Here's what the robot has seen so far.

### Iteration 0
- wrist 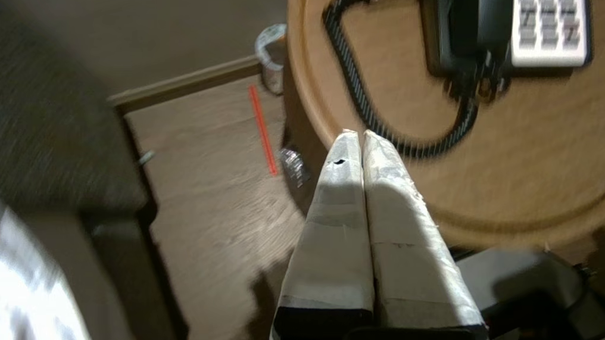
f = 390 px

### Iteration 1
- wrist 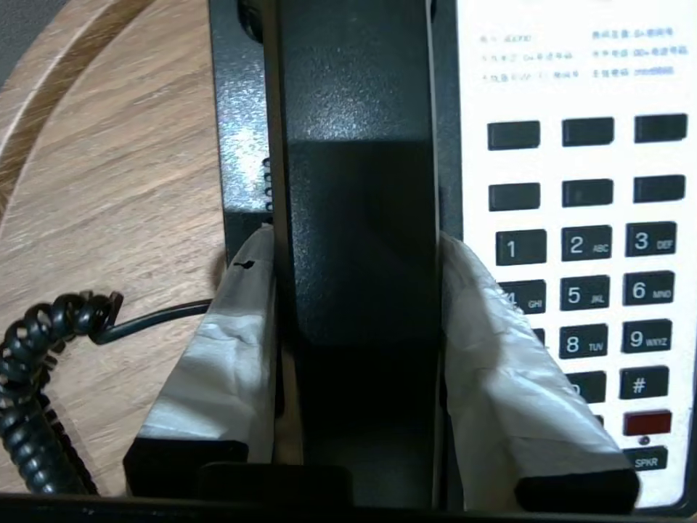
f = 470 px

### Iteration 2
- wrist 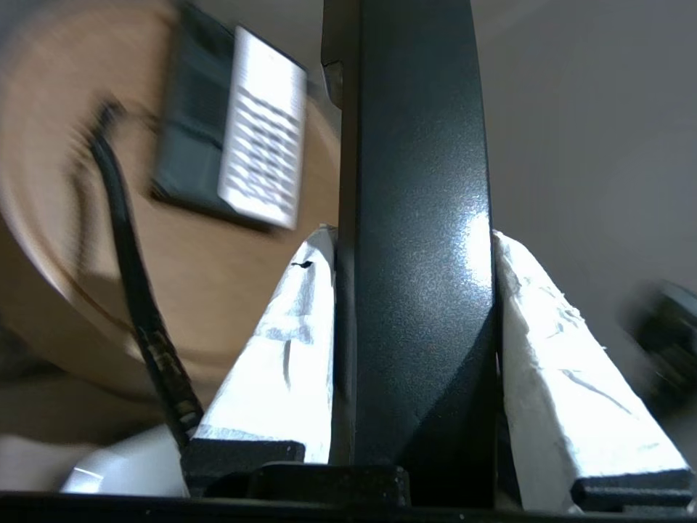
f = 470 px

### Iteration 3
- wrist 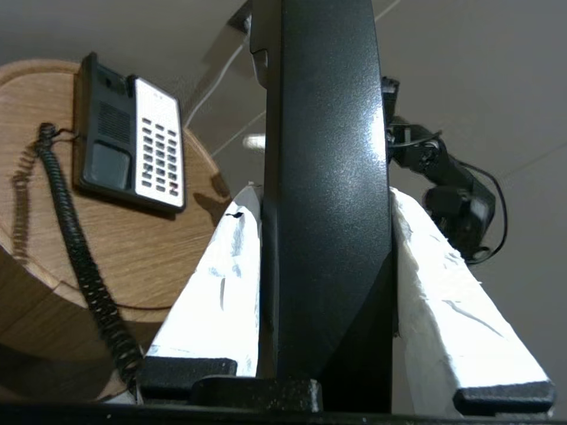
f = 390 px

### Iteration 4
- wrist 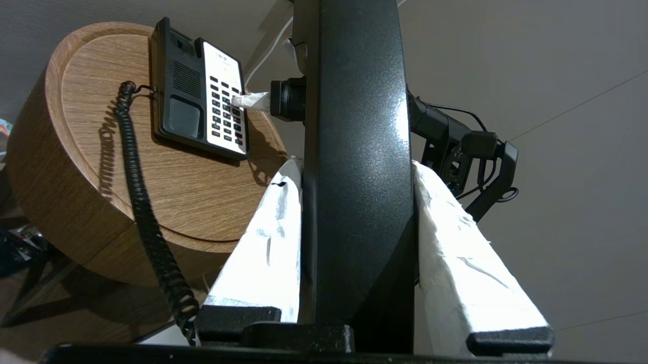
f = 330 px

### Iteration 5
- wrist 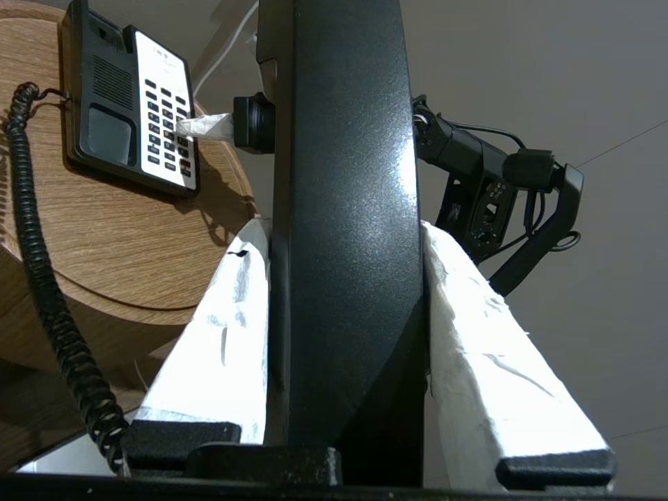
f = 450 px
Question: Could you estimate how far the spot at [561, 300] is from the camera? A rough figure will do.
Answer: 87 centimetres

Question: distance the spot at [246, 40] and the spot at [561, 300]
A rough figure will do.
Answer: 78 centimetres

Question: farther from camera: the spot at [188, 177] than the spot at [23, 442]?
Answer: no

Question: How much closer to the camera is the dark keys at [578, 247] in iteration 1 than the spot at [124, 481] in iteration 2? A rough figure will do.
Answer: 44 centimetres

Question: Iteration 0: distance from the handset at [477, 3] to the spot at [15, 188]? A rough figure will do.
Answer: 45 centimetres

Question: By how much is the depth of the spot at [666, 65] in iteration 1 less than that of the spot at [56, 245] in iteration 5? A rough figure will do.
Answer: 24 centimetres

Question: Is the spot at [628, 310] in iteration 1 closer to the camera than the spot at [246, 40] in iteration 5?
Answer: yes

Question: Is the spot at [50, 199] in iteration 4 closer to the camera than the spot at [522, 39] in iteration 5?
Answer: yes

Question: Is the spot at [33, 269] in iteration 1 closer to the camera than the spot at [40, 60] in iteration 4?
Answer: yes

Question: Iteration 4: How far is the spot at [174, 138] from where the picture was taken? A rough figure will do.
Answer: 46 centimetres

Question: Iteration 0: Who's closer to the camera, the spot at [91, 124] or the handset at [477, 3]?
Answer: the handset at [477, 3]

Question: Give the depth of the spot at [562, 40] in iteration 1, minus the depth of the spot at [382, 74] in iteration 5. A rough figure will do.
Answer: 2 centimetres

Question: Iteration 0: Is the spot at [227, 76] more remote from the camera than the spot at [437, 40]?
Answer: yes

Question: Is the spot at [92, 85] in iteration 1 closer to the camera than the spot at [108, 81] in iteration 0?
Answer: yes

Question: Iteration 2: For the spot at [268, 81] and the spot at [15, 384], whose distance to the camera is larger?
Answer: the spot at [15, 384]

